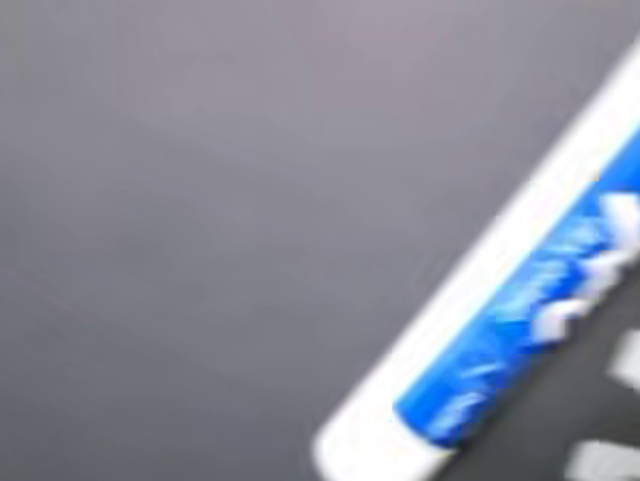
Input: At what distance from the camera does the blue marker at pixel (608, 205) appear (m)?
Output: 0.101 metres
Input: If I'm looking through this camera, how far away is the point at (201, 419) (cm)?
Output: 15.7 centimetres
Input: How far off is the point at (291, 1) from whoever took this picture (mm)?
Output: 118 millimetres
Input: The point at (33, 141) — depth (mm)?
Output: 144 millimetres
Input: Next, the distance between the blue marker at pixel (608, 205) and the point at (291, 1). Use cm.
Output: 5.8 centimetres
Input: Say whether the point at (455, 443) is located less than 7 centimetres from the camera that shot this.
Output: nope
